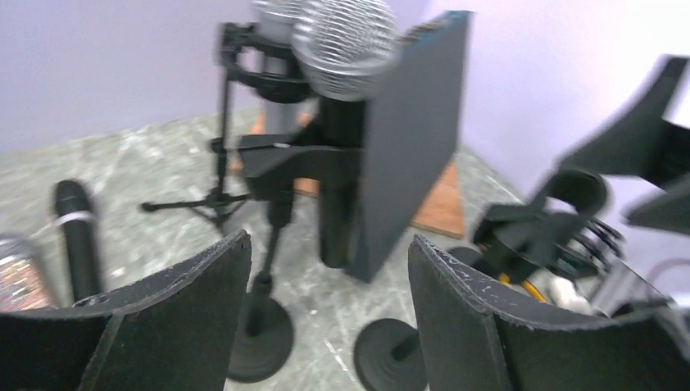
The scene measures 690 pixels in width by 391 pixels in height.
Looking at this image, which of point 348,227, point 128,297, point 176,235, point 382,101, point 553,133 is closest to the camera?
point 128,297

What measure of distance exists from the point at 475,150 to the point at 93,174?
32.51 inches

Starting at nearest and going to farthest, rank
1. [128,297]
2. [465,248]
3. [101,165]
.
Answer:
[128,297]
[101,165]
[465,248]

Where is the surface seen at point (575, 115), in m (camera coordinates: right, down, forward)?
(0.475, -0.165, 0.723)

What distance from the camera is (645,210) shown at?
0.704ft

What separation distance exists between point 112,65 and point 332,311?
1.636 feet

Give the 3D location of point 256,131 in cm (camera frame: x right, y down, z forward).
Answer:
(-17.4, -12.5, 69.2)

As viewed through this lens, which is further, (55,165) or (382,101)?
(55,165)

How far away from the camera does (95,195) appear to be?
0.512 meters

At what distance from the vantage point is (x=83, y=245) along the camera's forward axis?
429 mm

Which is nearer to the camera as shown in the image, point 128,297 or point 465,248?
point 128,297

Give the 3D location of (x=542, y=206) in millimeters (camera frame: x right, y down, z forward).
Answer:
(140, 8, 250)

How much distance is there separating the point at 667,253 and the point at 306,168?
2.662 feet

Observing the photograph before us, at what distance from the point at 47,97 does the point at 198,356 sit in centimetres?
60.3

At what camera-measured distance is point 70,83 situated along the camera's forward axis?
51.8 cm

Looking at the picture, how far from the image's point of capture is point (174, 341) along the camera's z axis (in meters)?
0.081

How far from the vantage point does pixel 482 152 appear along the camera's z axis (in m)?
0.908

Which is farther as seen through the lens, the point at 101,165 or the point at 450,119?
the point at 450,119

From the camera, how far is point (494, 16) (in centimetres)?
78.5

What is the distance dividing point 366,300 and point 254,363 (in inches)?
7.23

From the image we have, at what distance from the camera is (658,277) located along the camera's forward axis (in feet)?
2.334

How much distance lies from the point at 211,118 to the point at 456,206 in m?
0.514

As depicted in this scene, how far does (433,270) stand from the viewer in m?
0.109
